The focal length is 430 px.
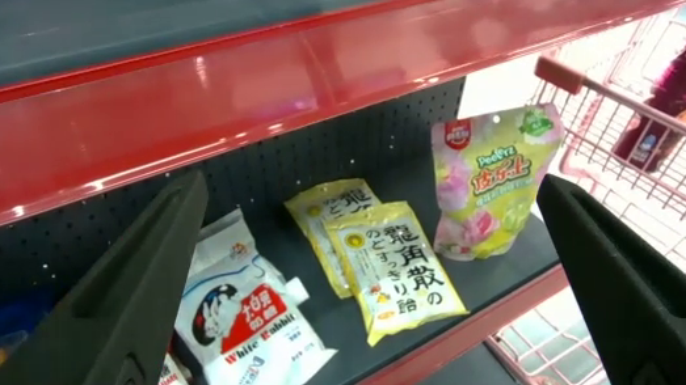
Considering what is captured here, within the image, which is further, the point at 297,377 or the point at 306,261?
the point at 306,261

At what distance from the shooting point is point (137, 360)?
0.271ft

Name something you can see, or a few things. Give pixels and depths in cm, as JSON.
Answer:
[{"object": "pink-green bag", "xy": [489, 178], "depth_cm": 52.6}, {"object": "white bag", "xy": [245, 317], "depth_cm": 47.9}]

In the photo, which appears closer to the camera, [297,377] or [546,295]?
[297,377]

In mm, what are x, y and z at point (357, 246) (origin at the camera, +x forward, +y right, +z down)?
(570, 19, 73)

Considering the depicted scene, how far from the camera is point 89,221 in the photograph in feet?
1.677

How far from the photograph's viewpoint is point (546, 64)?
577 millimetres

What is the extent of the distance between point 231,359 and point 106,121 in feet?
1.225

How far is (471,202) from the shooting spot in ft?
1.738

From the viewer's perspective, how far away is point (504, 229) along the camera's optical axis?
0.570 metres

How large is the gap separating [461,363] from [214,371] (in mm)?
596

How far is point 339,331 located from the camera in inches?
20.08

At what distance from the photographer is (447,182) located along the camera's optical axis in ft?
1.679

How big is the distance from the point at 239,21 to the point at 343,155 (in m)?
0.503

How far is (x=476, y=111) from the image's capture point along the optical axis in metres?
0.756

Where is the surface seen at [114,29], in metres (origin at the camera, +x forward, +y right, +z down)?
(0.155, -0.082, -0.058)

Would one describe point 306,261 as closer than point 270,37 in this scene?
No

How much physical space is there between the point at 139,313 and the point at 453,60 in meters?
0.168
